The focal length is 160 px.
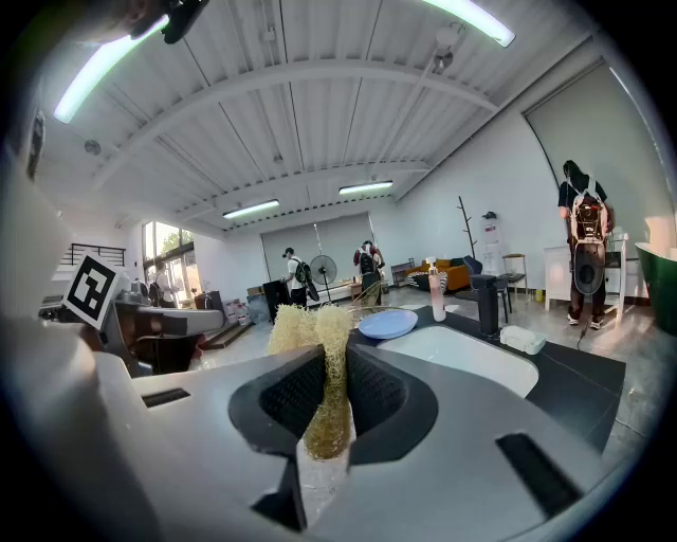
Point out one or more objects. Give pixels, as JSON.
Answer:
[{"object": "black tap", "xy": [488, 305]}]

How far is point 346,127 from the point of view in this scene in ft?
5.93

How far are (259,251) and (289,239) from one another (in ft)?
3.19

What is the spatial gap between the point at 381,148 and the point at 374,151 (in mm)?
130

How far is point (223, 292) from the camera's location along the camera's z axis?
14.142 feet

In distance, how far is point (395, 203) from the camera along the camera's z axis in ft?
15.78

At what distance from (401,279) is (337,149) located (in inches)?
149.02

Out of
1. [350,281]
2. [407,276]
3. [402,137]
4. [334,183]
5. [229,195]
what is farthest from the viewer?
[350,281]

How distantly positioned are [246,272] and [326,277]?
2471 millimetres

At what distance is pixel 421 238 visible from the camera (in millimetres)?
4085

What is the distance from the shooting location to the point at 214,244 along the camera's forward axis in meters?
4.28

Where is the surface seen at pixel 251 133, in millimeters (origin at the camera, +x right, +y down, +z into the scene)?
(-1084, -1679, 1520)

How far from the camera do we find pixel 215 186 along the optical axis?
226.2 centimetres

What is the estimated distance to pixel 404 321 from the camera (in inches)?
24.74

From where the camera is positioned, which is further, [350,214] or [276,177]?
[350,214]

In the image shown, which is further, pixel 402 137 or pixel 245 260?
pixel 245 260

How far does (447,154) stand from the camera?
7.629 ft

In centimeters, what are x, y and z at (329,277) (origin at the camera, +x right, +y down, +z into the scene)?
(-20.6, 29.0, 421.7)
